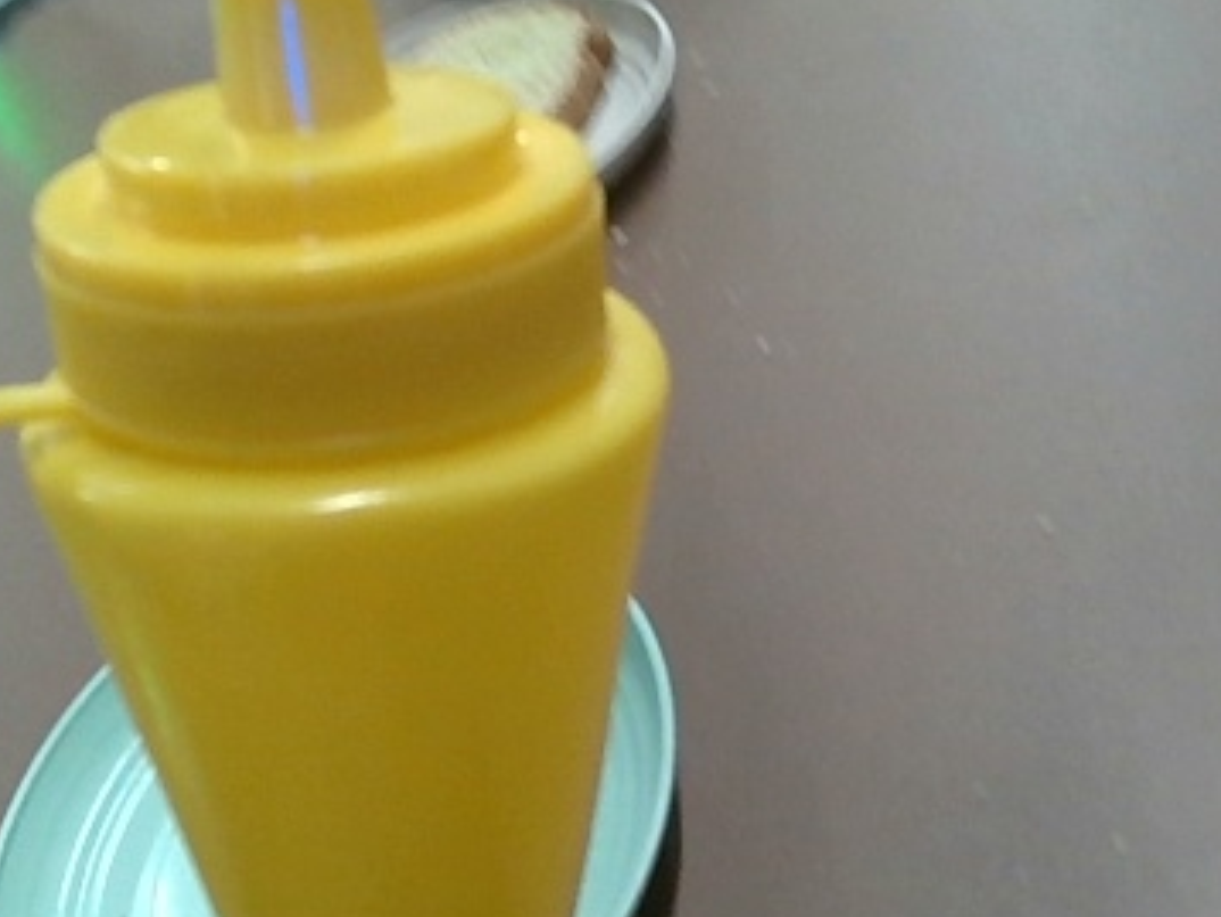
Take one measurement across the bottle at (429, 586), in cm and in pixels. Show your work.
Physical size ≈ 3.7 cm
Endpoints: (69, 565), (627, 599)
Apparent size = √((627 − 69)² + (599 − 565)²) = 559 px
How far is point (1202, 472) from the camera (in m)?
0.341
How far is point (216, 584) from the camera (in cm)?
7.9
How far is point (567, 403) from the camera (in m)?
0.086
